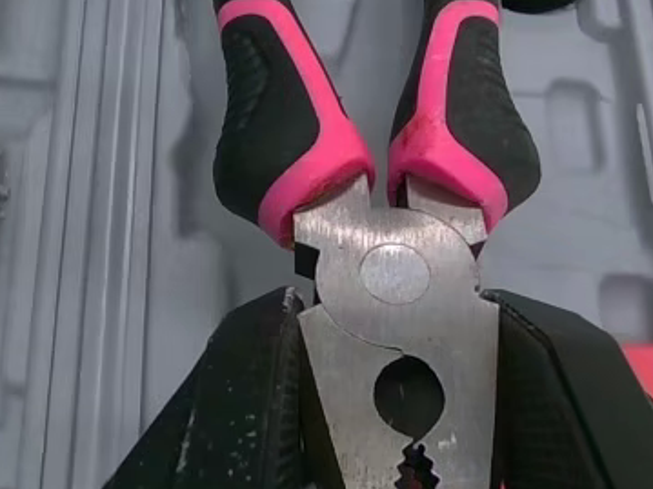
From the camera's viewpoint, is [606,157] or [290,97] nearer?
[290,97]

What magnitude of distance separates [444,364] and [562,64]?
0.340ft

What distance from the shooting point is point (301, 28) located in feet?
0.379

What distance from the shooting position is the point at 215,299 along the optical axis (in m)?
0.138

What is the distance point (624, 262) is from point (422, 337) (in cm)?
8.0

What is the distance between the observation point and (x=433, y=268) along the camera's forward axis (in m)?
0.094

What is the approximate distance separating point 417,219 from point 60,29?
0.316ft

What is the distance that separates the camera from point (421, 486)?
3.24 inches

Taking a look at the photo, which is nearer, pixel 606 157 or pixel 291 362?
pixel 291 362

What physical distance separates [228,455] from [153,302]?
3.00 inches

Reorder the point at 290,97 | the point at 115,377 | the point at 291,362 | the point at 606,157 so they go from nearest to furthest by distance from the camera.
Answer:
the point at 291,362, the point at 290,97, the point at 115,377, the point at 606,157

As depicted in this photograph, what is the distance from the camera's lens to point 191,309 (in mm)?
136

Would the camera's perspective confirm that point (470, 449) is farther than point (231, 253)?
No

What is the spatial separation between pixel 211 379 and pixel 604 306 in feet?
0.333

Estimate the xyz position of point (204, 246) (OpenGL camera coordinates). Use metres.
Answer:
(-0.024, 0.000, -0.141)

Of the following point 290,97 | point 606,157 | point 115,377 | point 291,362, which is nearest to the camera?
point 291,362

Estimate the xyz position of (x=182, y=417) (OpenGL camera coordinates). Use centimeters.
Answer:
(-1.4, -1.7, -7.0)

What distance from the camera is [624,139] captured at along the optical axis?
0.524 feet

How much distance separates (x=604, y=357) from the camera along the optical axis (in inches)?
2.84

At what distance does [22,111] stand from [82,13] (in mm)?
23

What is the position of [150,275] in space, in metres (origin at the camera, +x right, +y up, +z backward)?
(-0.034, -0.006, -0.137)

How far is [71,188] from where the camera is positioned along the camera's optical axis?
0.134 meters

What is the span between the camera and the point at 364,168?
10.2cm
